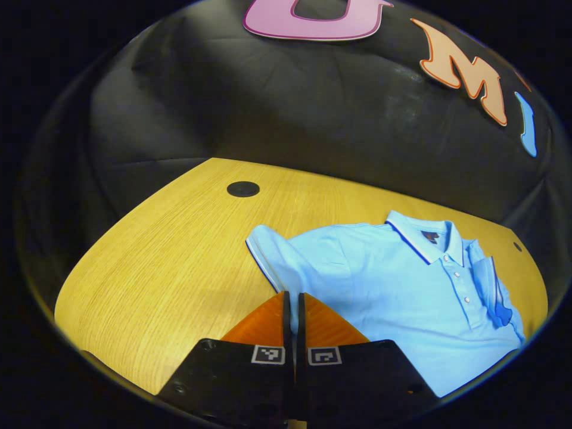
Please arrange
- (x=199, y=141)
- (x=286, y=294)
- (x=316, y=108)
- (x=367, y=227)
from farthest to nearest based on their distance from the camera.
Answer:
(x=199, y=141) → (x=316, y=108) → (x=367, y=227) → (x=286, y=294)

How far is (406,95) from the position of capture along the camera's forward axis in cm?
23.7

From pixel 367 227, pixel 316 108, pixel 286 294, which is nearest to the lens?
pixel 286 294

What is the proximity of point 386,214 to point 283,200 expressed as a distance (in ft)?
0.581

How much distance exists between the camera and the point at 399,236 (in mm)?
236

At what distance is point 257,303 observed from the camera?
0.449 feet

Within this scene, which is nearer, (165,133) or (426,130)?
(426,130)

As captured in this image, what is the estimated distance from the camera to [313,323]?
0.094m

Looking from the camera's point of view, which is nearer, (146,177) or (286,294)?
(286,294)

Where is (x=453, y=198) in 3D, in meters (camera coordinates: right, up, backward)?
(0.435, 0.051, -0.354)

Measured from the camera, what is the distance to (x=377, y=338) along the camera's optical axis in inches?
4.27

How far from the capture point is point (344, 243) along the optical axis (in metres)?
0.212

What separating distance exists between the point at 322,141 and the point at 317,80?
0.143m

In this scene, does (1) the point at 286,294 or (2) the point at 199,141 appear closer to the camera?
(1) the point at 286,294

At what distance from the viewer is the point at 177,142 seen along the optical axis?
364mm

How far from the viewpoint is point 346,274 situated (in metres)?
0.175

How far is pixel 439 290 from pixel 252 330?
0.697 feet

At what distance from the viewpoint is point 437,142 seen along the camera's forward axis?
0.280 m

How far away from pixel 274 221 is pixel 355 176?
244 mm

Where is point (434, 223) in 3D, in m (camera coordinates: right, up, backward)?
(0.273, -0.018, -0.273)

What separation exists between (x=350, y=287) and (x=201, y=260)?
0.476 feet

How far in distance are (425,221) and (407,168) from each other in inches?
5.62

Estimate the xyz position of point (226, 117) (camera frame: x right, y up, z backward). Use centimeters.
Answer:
(-12.4, 22.4, -33.0)
